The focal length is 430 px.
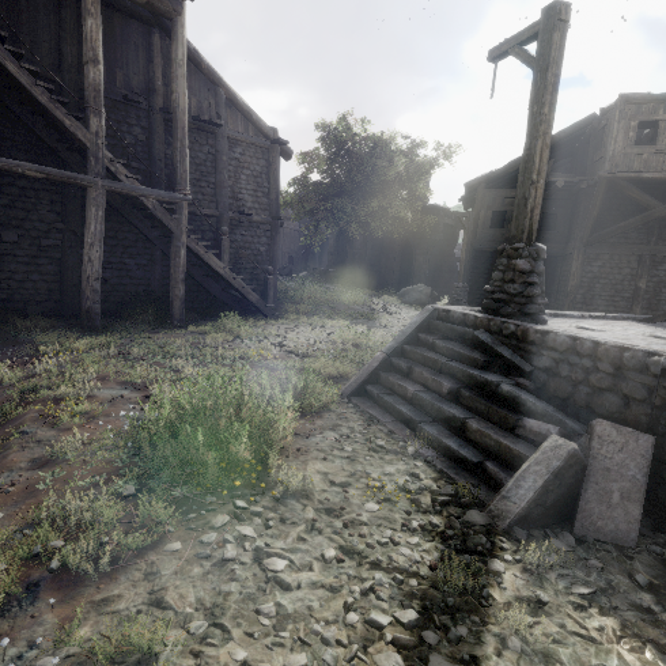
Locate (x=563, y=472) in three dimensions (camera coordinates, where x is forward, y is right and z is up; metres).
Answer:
(4.11, 2.12, -1.28)

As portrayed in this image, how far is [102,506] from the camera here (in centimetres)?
365

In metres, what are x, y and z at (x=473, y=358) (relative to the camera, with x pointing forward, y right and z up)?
(6.26, 1.99, -0.35)

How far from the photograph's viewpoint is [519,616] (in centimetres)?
295

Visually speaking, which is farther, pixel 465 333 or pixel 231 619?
pixel 465 333

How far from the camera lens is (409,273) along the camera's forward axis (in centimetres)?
3775

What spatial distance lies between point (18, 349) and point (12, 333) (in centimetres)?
111

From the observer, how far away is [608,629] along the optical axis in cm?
297

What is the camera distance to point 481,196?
23.5 metres

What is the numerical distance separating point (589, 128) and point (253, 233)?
1617 centimetres

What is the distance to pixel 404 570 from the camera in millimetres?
3322

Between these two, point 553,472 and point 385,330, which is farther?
point 385,330

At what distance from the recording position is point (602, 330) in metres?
6.84

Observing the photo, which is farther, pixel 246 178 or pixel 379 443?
pixel 246 178

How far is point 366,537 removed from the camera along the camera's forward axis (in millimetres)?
3675

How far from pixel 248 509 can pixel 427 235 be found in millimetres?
30232

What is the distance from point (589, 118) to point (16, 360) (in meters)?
23.1

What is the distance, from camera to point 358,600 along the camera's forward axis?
2.98 m

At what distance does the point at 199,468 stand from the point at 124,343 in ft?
21.8

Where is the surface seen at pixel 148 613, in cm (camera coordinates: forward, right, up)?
(254, -108, -164)

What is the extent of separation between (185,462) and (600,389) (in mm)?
4560

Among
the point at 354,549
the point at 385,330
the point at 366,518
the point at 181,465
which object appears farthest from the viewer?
the point at 385,330

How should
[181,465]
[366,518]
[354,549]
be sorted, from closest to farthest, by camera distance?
[354,549] < [366,518] < [181,465]
